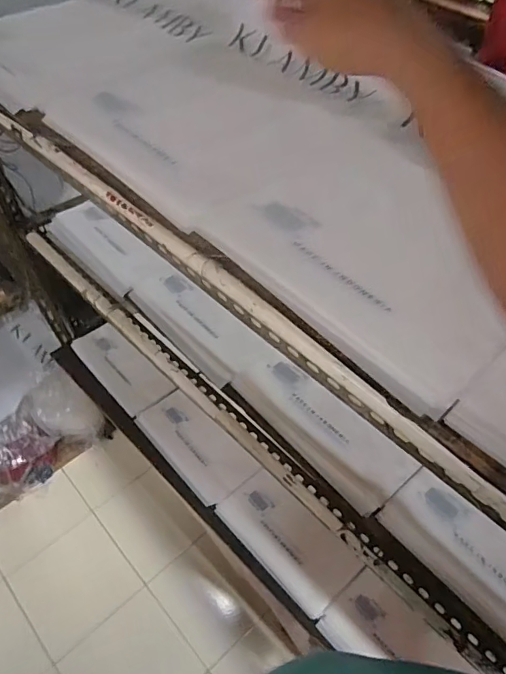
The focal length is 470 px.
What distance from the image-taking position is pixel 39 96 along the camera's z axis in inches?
25.75

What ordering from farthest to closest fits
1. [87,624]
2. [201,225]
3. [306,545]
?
1. [87,624]
2. [306,545]
3. [201,225]

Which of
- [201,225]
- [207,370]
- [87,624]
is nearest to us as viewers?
[201,225]

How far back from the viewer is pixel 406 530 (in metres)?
0.61

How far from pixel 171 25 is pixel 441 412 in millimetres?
758

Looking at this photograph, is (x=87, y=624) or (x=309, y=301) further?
(x=87, y=624)

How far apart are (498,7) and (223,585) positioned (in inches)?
70.85

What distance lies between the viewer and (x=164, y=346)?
0.85 meters

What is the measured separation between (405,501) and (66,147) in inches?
24.72

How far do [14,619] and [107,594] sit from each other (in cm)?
24.3

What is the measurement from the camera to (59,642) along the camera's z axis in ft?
3.99

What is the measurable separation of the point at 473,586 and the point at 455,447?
13.72 inches

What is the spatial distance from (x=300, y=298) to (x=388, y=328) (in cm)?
8.3

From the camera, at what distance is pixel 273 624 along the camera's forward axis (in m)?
1.21

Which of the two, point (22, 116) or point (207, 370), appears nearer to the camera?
point (22, 116)

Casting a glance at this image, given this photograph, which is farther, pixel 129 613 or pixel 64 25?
pixel 129 613

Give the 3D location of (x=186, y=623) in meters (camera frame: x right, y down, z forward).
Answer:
(-0.187, 0.814, 1.268)

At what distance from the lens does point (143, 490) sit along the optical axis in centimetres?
146.8

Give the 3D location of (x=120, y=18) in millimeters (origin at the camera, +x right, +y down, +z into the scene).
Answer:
(-214, -515, 829)

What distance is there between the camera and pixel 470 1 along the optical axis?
1.94 meters

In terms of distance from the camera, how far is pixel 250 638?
1223 millimetres

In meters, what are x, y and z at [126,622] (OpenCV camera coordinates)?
(-0.355, 0.803, 1.260)

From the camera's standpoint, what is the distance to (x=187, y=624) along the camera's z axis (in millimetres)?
1266
